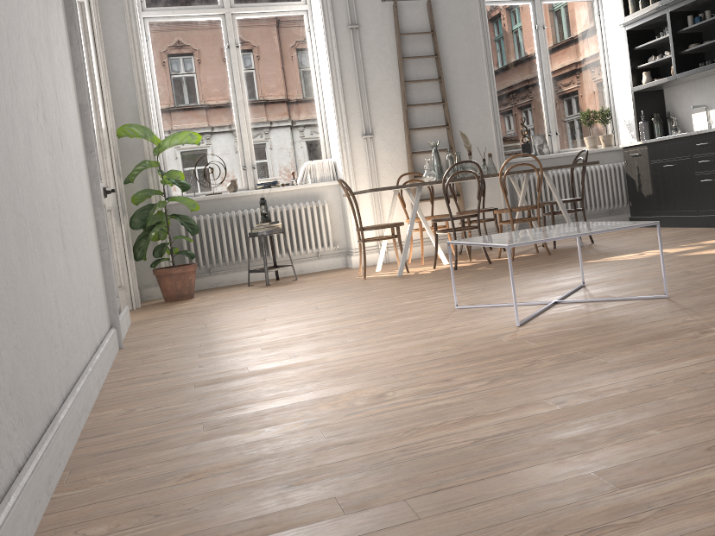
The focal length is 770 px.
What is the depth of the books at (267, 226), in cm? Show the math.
Edge pixels: (254, 227), (282, 225)
Physical size ~ 27.8 cm
Size in pixels = sqrt((282 - 254)**2 + (227 - 225)**2) = 28 px
Distance = focal length * physical size / size in pixels = 770 * 27.8 / 28 = 764.5 cm
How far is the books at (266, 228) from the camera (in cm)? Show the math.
Edge pixels: (251, 230), (282, 226)
Physical size ~ 30.2 cm
Size in pixels = sqrt((282 - 251)**2 + (230 - 226)**2) = 31 px
Distance = focal length * physical size / size in pixels = 770 * 30.2 / 31 = 750.1 cm
